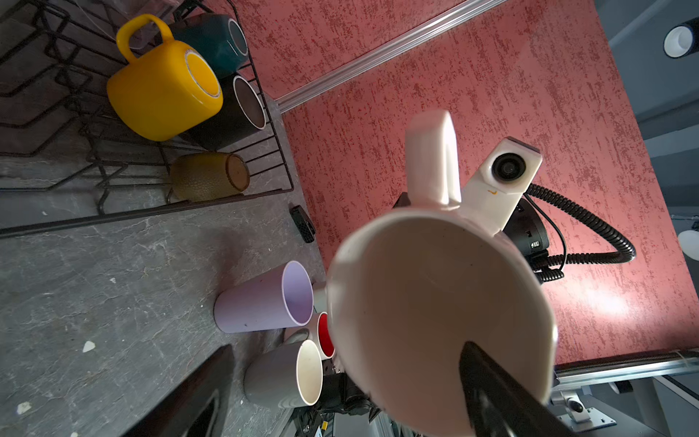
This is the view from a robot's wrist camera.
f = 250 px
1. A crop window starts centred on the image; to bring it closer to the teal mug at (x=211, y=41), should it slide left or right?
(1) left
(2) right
1
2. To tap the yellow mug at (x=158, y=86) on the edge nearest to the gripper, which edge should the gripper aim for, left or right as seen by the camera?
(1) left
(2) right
2
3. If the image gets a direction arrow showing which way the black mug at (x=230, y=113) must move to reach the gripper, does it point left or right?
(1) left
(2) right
2
